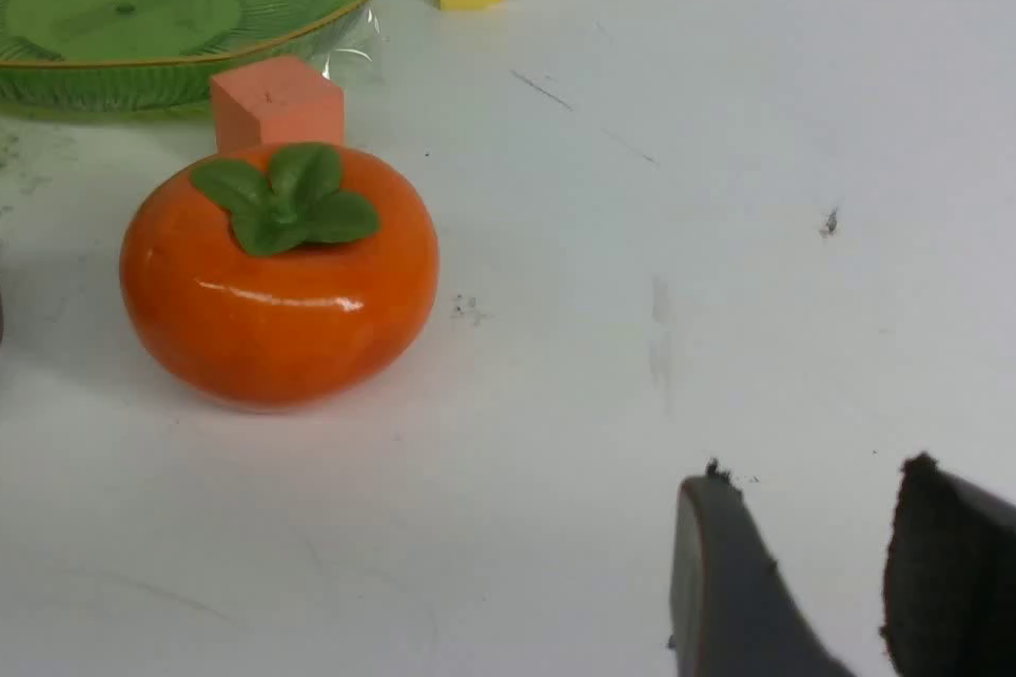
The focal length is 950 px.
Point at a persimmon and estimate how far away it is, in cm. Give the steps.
Position in the image: (280, 240)
Edges: (127, 305), (436, 245)
Apparent span = sqrt((436 - 127)^2 + (305 - 245)^2) = 315 px
Physical span: about 8.5 cm
Distance from the camera = focal length * physical span / apparent span = 950 * 8.5 / 315 = 25.6 cm
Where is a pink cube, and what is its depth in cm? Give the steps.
Position in the image: (276, 100)
Edges: (212, 107), (343, 97)
Apparent span = sqrt((343 - 212)^2 + (107 - 97)^2) = 131 px
Physical span: about 4.9 cm
Distance from the camera = focal length * physical span / apparent span = 950 * 4.9 / 131 = 35.5 cm
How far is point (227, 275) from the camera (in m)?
0.241
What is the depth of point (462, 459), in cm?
27.3
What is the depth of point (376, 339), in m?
0.254
